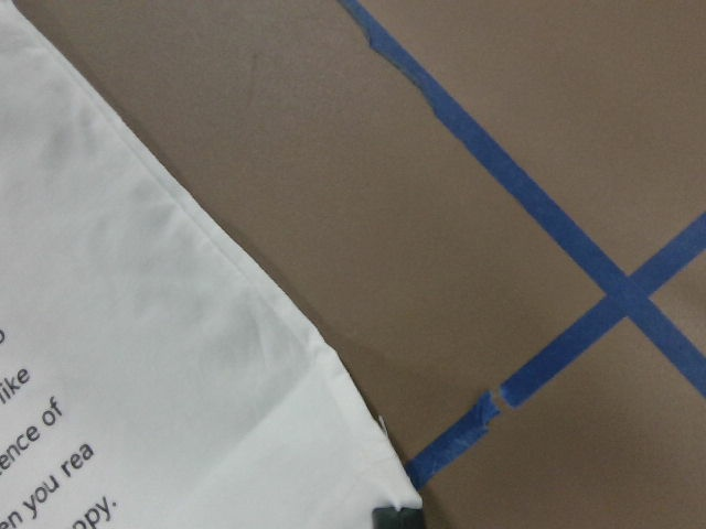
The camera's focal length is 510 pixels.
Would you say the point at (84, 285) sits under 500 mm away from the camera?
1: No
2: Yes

2

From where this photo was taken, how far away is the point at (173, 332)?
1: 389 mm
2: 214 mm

2

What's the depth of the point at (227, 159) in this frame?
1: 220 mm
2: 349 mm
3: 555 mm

1

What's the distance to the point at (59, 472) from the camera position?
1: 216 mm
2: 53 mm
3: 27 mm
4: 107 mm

1

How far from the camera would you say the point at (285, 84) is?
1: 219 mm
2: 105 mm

1

